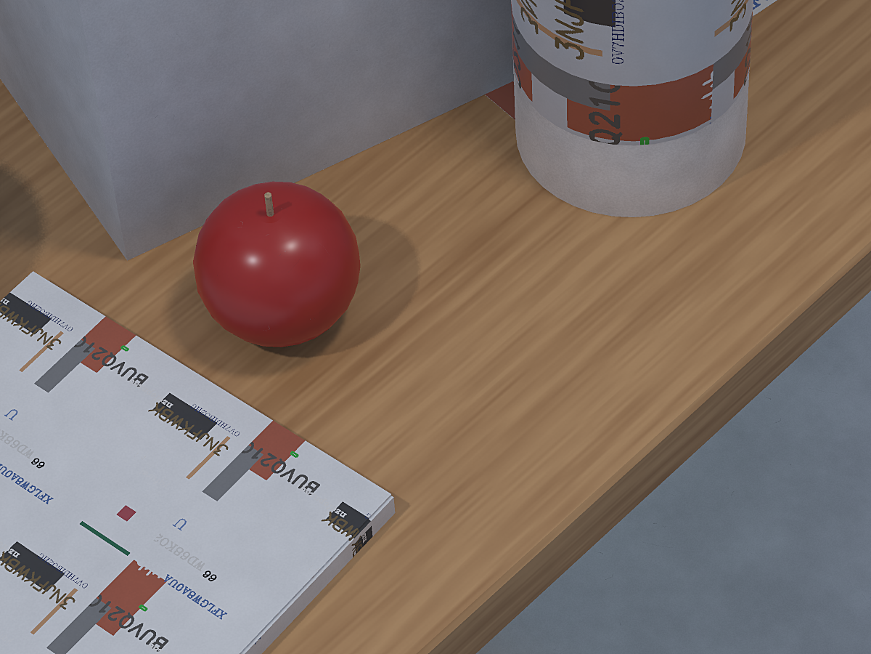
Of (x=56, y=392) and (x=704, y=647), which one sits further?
(x=704, y=647)

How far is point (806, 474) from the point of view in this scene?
1.925 metres

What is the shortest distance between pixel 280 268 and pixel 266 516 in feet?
0.287

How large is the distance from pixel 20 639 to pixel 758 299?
0.295m

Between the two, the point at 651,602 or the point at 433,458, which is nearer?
the point at 433,458

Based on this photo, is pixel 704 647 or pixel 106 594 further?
pixel 704 647

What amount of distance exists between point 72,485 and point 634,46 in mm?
249

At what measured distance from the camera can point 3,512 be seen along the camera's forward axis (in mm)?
1065

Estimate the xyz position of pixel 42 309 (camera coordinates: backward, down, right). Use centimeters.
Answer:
(-112.1, -0.6, -14.3)

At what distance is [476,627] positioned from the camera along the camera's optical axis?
3.459 feet

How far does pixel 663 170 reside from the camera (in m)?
1.131

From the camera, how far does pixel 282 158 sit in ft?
3.788

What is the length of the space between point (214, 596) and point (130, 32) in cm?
19.7

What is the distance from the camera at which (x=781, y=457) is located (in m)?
1.934

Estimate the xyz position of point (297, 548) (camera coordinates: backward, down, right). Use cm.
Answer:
(-105.0, 7.6, -4.7)

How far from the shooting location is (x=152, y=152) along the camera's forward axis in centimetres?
111.3

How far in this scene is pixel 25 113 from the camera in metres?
1.194

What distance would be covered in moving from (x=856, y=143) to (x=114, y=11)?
29.6cm

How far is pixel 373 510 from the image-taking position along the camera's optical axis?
3.473 ft

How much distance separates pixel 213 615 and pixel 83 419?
0.098 m

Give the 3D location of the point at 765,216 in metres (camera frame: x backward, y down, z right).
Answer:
(-1.148, -0.041, 0.123)
